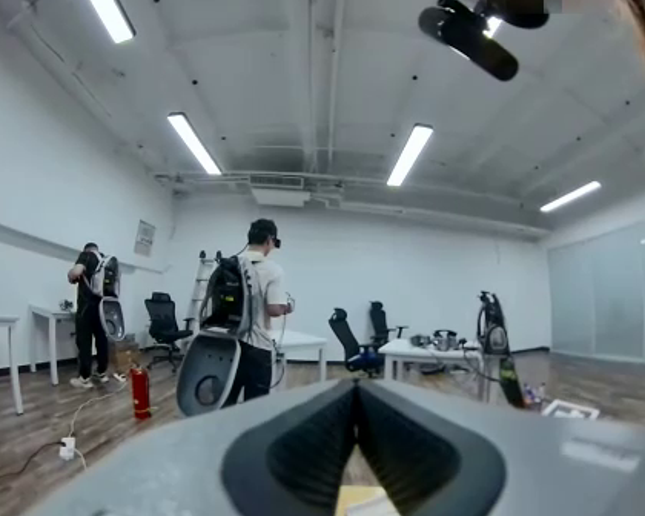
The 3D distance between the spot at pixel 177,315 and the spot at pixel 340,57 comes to 414 cm.
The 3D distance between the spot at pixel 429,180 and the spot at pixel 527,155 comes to 172 cm.
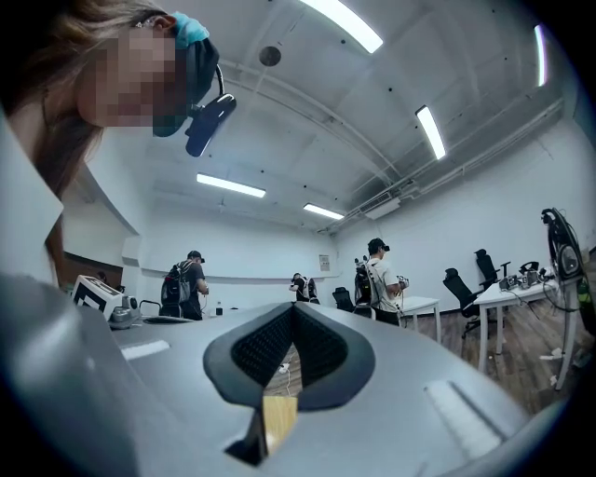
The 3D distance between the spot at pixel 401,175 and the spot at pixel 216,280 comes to 470 cm.
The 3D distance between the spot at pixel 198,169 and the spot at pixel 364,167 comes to 322 cm.
